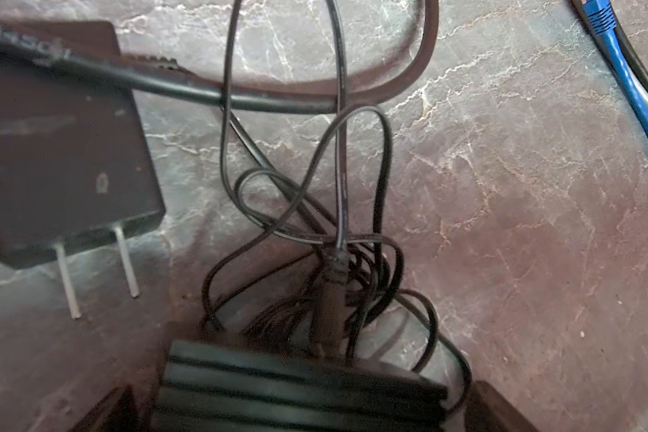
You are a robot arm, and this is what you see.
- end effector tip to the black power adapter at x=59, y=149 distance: 0.079 m
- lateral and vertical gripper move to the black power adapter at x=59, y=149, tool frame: left by 0.053 m, up by 0.056 m
